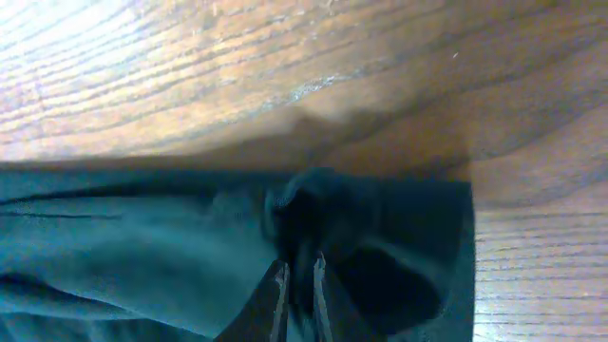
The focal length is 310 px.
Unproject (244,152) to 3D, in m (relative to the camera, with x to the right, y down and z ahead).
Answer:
(-0.027, -0.008, 0.149)

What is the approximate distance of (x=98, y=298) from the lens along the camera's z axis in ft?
0.64

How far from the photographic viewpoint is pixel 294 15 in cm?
12.9

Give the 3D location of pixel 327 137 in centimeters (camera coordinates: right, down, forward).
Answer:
(1.1, -1.4, 13.3)

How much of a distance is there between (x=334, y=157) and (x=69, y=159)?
0.18m

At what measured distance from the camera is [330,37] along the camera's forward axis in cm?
12.5

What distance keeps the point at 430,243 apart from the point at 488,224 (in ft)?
0.07

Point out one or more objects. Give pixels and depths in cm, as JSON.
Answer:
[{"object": "shirt", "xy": [124, 248], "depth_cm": 18.4}]

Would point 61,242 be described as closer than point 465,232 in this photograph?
No

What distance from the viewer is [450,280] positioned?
120mm

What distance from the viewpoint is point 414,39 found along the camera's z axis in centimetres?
11.4

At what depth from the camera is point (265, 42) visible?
0.14 m

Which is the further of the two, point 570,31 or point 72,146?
point 72,146

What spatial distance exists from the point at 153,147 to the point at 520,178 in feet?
0.56

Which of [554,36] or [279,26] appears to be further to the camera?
[279,26]

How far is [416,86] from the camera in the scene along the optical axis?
0.12m

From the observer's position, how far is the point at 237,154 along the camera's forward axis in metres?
0.15

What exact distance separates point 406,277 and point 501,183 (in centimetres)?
5.1
